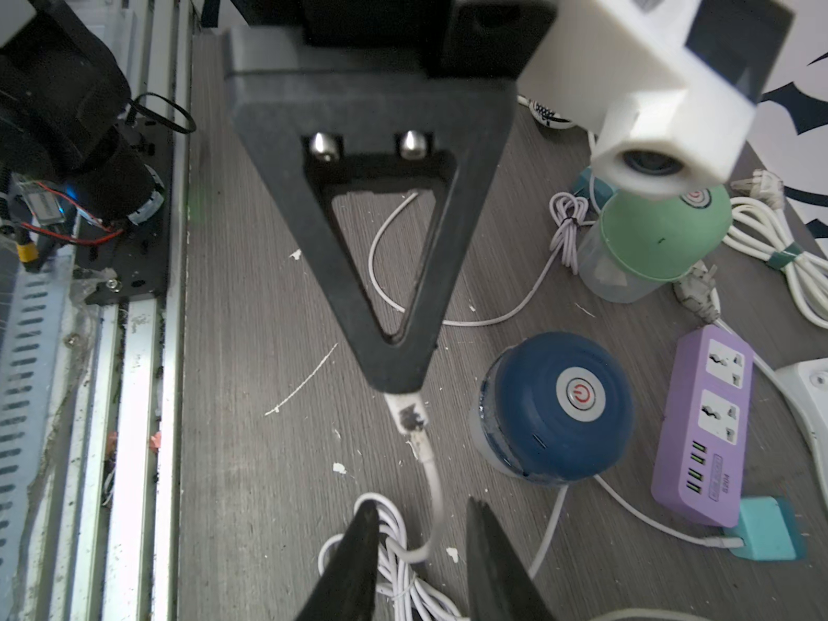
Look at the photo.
<question>How long is the purple power strip @ (703, 434) in actual size? (in inches) Answer in a sentence.</question>
<answer>The longest visible dimension of the purple power strip @ (703, 434) is 6.3 inches.</answer>
<question>What distance separates the mint green grinder @ (644, 242) from the camera? (in inches) Answer in a sentence.</question>
<answer>The range from the camera to the mint green grinder @ (644, 242) is 11.1 inches.</answer>
